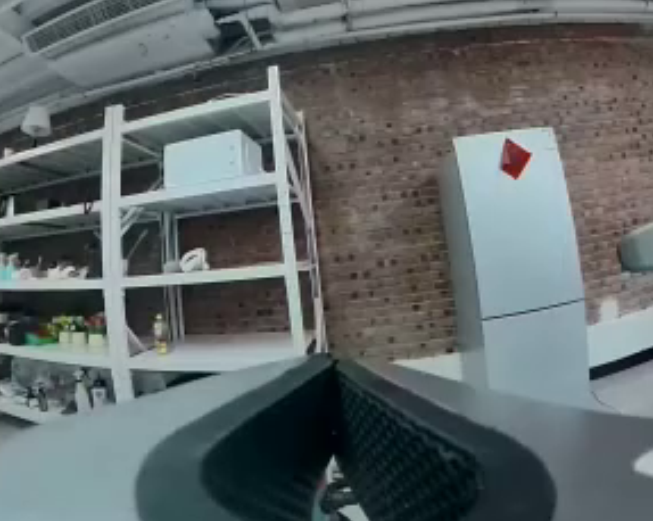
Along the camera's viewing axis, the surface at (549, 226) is one hundred forty-one centimetres out.
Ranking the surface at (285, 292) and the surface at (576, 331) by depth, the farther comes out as the surface at (285, 292).
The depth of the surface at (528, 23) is one hundred ninety-two centimetres.
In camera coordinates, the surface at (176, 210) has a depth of two hundred five centimetres.
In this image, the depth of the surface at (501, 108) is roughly one hundred ninety-eight centimetres.
